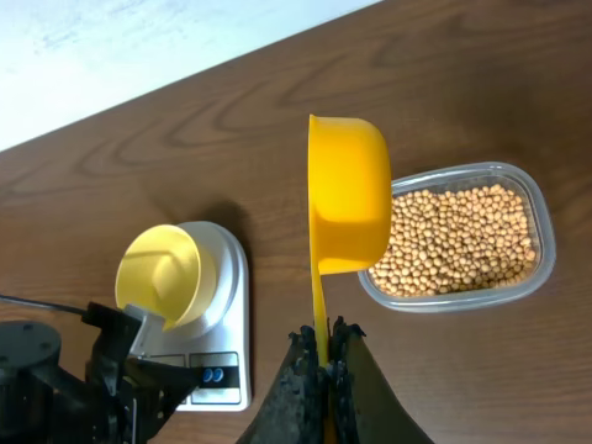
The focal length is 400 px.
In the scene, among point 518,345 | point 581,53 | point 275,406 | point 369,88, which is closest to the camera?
point 275,406

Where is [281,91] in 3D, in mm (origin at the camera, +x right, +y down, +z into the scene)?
(-19, -179, 551)

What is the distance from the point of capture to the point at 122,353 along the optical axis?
1.208 feet

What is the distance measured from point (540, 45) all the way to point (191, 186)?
46.2cm

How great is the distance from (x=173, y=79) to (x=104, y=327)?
424 millimetres

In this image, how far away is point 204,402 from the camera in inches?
17.85

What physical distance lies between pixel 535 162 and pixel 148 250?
1.412 feet

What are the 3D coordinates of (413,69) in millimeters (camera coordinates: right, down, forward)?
(142, -183, 472)

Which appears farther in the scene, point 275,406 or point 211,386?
point 211,386

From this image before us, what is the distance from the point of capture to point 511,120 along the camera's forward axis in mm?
405

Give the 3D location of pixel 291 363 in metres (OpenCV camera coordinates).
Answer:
(-0.001, 0.027, 0.076)

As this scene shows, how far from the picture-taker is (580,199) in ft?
1.173

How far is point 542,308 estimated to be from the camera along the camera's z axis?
0.347 meters

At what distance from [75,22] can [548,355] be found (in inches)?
26.31

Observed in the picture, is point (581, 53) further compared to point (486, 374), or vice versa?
point (581, 53)

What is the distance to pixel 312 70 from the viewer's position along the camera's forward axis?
1.766ft

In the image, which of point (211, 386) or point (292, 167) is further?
point (292, 167)

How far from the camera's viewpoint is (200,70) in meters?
0.633

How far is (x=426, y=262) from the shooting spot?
344mm

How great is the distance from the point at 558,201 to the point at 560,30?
0.635 ft

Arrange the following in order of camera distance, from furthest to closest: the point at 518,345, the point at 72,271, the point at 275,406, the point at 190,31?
the point at 72,271
the point at 190,31
the point at 518,345
the point at 275,406

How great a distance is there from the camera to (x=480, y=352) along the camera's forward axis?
1.180ft

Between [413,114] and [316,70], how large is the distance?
156 mm
